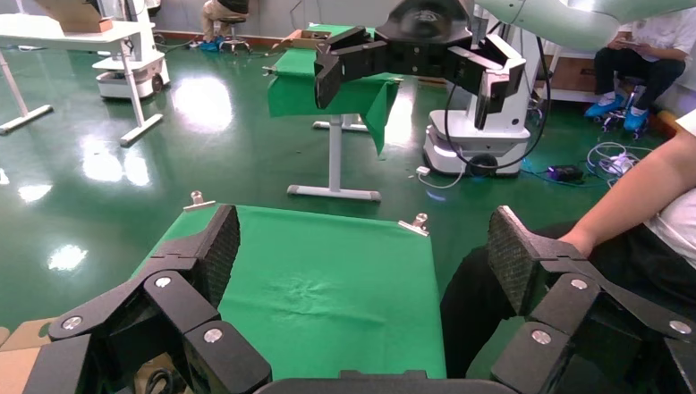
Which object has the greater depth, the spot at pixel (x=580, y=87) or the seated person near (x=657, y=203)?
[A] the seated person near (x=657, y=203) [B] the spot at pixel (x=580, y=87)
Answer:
[B]
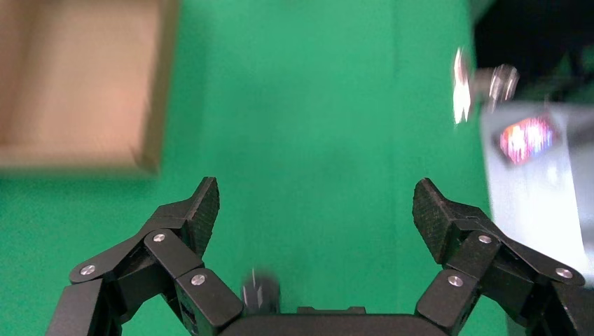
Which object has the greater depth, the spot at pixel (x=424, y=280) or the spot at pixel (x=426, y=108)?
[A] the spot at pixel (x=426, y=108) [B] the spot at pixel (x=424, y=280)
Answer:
[A]
